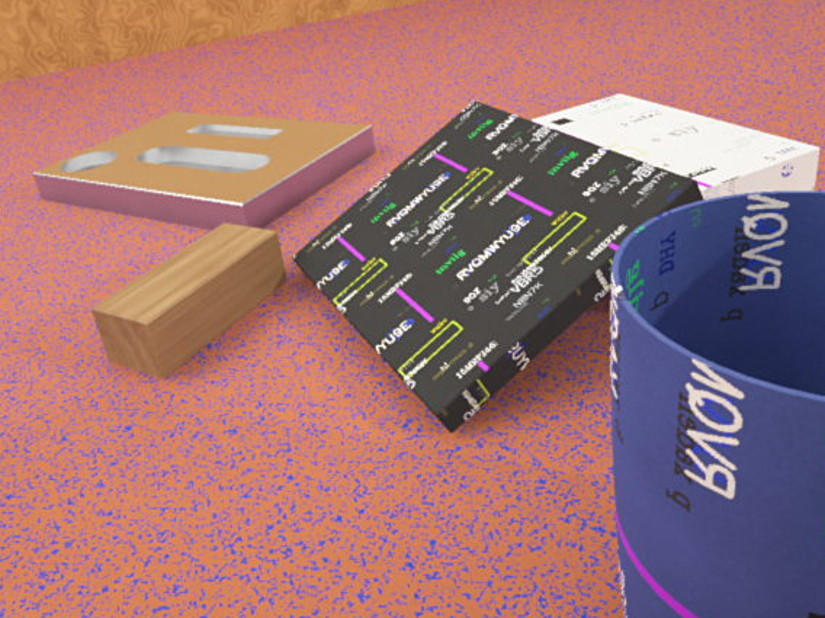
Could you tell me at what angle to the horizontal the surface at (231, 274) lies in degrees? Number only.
89
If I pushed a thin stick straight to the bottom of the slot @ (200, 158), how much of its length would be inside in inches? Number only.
0.4
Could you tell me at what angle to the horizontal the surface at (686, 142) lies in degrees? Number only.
0
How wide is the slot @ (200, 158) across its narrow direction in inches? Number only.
1.2
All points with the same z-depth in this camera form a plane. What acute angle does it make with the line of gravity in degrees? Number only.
31
